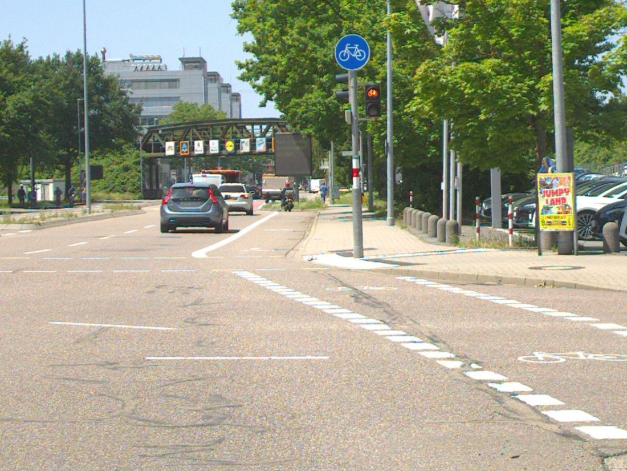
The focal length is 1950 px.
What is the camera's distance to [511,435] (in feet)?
35.6

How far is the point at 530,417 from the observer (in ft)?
38.0

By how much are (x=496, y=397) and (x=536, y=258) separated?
17011 mm

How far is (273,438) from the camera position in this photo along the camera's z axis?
35.5 ft

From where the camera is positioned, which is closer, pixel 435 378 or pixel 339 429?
pixel 339 429

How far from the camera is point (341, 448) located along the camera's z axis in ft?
34.4

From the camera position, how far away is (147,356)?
15.4 m

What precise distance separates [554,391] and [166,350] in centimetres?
420

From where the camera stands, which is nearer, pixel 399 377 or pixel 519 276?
pixel 399 377

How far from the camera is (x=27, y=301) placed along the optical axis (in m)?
21.9

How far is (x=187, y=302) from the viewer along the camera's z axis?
71.9ft

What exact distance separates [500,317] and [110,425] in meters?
7.88

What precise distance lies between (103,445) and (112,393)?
2.34m

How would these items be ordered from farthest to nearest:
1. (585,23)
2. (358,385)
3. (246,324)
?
(585,23), (246,324), (358,385)

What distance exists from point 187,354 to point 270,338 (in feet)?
5.21

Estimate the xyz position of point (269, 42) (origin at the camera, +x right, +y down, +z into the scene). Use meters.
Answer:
(-1.50, -6.44, 65.69)

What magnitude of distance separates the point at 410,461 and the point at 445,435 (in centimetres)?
101

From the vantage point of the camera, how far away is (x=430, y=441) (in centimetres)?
1060

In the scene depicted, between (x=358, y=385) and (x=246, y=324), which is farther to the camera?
(x=246, y=324)

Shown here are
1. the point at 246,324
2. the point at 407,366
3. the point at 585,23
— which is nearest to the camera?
the point at 407,366

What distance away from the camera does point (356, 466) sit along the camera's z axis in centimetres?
978

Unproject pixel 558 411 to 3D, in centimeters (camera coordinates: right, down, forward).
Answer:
(149, 106, 1186)

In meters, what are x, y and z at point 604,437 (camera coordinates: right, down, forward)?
(1.59, 1.09, 10.68)
